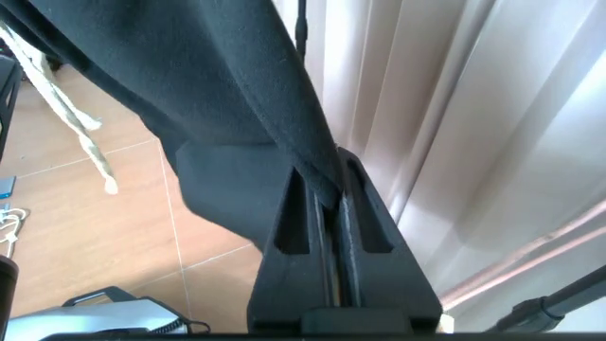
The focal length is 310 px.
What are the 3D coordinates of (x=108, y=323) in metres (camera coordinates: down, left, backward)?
(0.421, 0.538, -0.834)

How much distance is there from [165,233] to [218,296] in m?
0.383

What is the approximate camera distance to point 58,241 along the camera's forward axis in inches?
49.58

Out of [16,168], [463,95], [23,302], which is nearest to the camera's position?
[463,95]

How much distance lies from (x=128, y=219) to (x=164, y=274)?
334mm

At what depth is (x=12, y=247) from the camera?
1.236 m

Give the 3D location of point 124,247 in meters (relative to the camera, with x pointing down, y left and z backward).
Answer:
(0.316, 0.742, -1.263)

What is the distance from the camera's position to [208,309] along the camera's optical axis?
3.724 feet

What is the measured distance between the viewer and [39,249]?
123.2 cm

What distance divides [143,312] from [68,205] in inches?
32.87

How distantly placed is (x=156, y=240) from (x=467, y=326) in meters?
1.224

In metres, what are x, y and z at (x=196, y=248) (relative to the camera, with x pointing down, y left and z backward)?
(0.326, 0.446, -1.292)

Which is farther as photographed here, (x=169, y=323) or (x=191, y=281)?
(x=191, y=281)

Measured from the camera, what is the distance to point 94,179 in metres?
1.484

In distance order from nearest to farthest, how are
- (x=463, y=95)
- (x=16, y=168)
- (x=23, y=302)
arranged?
(x=463, y=95) → (x=23, y=302) → (x=16, y=168)

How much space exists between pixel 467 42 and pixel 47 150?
1.974 metres

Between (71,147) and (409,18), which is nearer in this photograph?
(409,18)

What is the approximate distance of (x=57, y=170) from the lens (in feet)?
4.958

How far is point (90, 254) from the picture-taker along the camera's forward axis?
1230 mm

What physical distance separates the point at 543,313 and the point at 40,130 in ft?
7.462

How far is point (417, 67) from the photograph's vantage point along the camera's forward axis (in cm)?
70.2

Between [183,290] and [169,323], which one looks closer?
[169,323]

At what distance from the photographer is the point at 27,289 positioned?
112.9 centimetres
